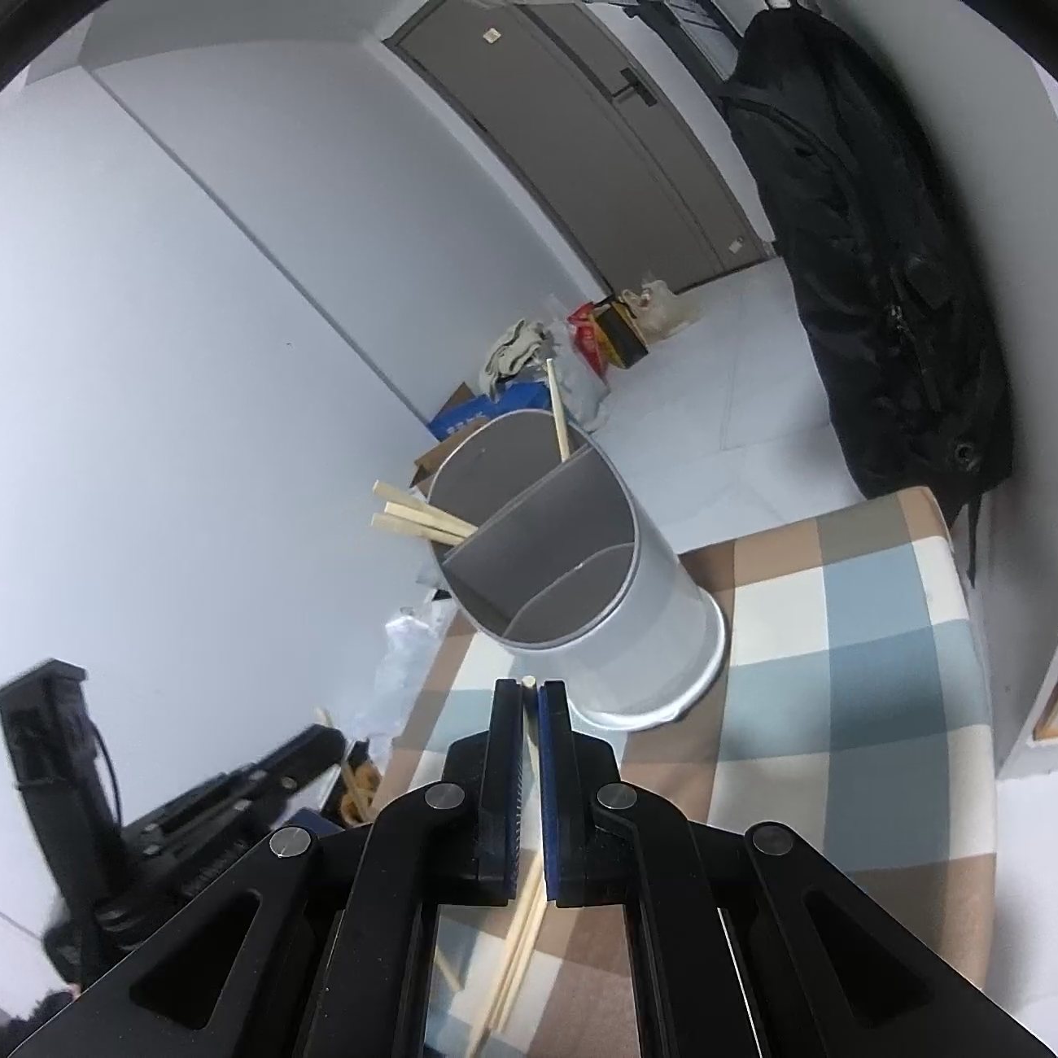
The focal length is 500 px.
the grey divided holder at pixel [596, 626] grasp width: 10.0 centimetres
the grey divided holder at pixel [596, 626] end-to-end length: 20.4 centimetres
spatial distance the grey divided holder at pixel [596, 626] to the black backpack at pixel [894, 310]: 27.7 centimetres
